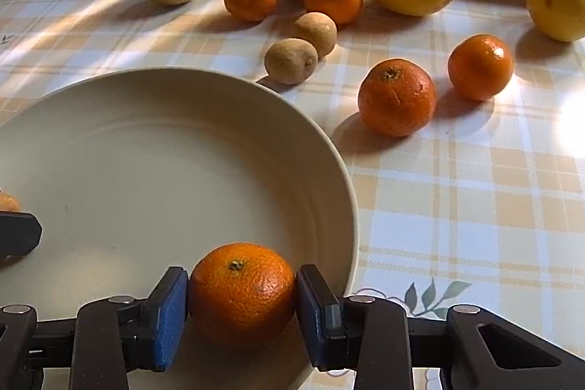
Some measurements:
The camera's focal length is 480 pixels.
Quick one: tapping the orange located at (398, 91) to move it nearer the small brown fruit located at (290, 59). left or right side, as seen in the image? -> right
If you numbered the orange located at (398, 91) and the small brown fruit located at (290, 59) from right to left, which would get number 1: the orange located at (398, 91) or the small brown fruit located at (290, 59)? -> the orange
